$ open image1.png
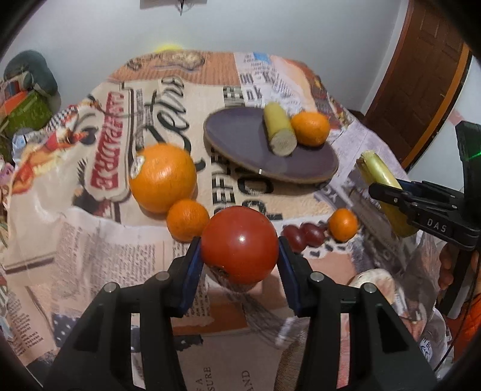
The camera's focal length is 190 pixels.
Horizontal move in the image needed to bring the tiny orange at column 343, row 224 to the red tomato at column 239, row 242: left.
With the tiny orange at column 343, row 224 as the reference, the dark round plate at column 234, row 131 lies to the left in the picture.
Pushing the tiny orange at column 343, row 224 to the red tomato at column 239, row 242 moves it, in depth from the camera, closer
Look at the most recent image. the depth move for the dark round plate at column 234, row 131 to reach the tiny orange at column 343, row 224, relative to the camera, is closer
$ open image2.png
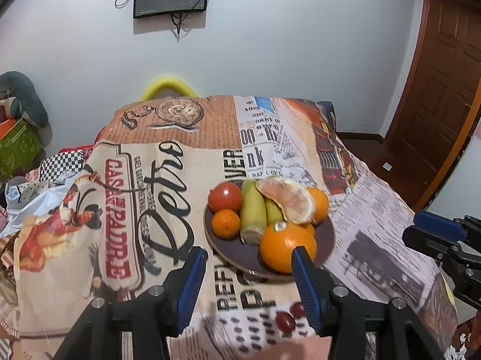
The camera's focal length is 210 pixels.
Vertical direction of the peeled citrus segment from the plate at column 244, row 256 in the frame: up
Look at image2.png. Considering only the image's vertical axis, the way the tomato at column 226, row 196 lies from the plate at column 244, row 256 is up.
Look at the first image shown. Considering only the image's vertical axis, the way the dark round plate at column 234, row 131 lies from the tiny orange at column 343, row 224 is up.
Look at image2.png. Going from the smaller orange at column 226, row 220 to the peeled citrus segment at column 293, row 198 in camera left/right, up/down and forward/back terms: 0.087 meters to the right, 0.028 meters up and 0.018 meters forward.
